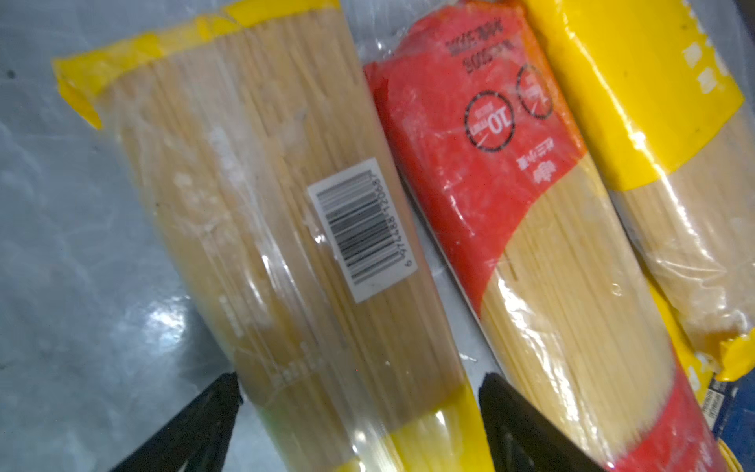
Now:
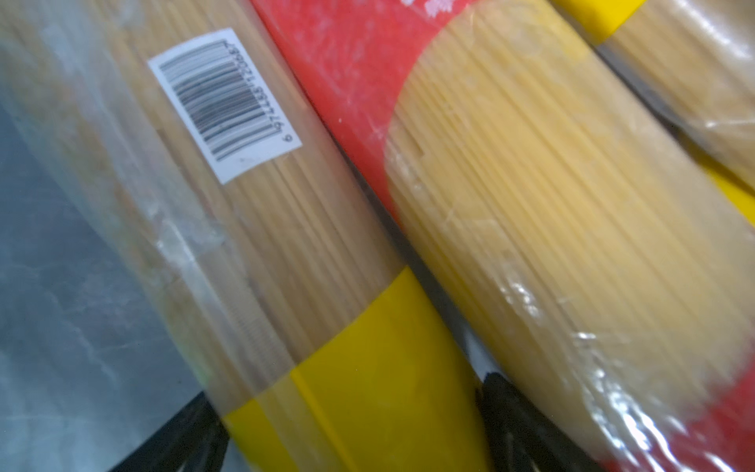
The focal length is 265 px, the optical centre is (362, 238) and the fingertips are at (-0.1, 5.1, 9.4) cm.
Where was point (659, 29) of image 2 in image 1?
[650, 201]
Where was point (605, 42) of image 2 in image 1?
[616, 193]
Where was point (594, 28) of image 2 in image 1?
[613, 184]
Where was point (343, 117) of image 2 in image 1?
[461, 242]
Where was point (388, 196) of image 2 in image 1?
[485, 307]
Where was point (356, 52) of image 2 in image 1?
[484, 200]
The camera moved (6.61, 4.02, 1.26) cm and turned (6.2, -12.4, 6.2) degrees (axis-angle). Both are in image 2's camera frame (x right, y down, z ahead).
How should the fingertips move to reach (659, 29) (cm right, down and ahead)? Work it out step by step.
In image 1: (650, 201)
Lens distortion: small
With the camera's turn undone = (650, 201) rotated by (-6.2, 12.4, -6.2) degrees = (801, 178)
Parallax in y = 178 - 29 = 149 px
Pixels from centre = 178 - 238 = -60 px
Depth = (focal length · move down - pixels from centre · move ahead) / parallax = (265 · 4.02 - (-60) · 1.26) / 149 = (1065.3 - (-75.6)) / 149 = 1140.9 / 149 = 7.7 cm
Right of the camera ≈ 8.7 cm
Down from the camera ≈ -5.7 cm
From the fingertips = (right, down, depth) - fingertips = (8.7, -5.7, 7.7) - (-0.1, 5.1, 9.4) = (8.8, -10.8, -1.7) cm
Would the fingertips close on that exact spot? no
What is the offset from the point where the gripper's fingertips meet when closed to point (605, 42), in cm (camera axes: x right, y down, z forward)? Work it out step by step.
In image 1: (616, 193)
Lens distortion: small
With the camera's turn undone = (616, 193) rotated by (-6.2, 12.4, -6.2) degrees = (742, 176)
Parallax in x = 742 - 605 = 137 px
Pixels from centre = 742 - 362 = 380 px
Depth = (focal length · move right - pixels from centre · move ahead) / parallax = (265 · 6.61 - 380 · 1.26) / 137 = (1751.65 - 478.8) / 137 = 1272.85 / 137 = 9.3 cm
Right of the camera ≈ 8.6 cm
Down from the camera ≈ -6.5 cm
From the fingertips = (right, down, depth) - fingertips = (8.6, -6.5, 9.3) - (-0.1, 5.1, 9.4) = (8.7, -11.6, -0.1) cm
Would the fingertips close on that exact spot? no
